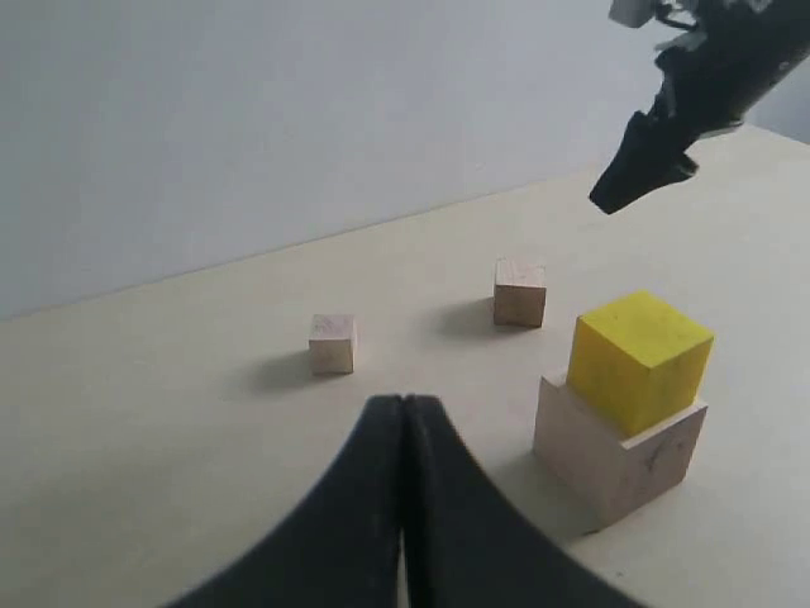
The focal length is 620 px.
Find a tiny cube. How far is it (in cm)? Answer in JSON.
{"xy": [333, 335], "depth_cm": 56.3}
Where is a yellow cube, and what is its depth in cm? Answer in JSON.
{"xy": [639, 354], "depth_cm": 38.1}
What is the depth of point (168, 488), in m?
0.478
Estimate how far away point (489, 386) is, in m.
0.558
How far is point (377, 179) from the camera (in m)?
0.783
